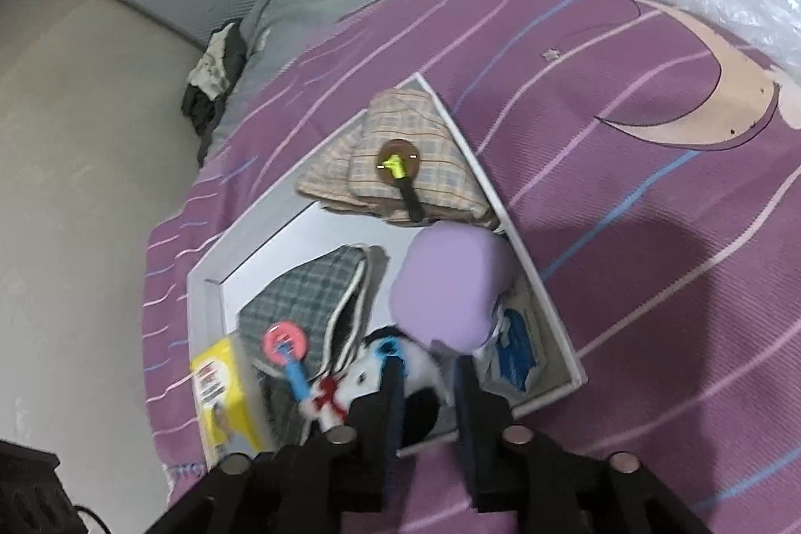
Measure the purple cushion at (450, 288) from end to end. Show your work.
True size ≈ 6.0 cm
Endpoints: (426, 347), (476, 227)
Size in the image = sqrt((476 - 426)^2 + (347 - 227)^2) = 130 px
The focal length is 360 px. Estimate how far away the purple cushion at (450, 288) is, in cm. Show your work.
Depth = focal length * true size / size in the image = 360 * 6.0 / 130 = 16.6 cm
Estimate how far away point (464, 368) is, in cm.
11.3
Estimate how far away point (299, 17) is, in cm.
42.7
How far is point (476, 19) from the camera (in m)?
0.20
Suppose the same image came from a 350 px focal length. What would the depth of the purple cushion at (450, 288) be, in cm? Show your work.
Depth = focal length * true size / size in the image = 350 * 6.0 / 130 = 16.2 cm
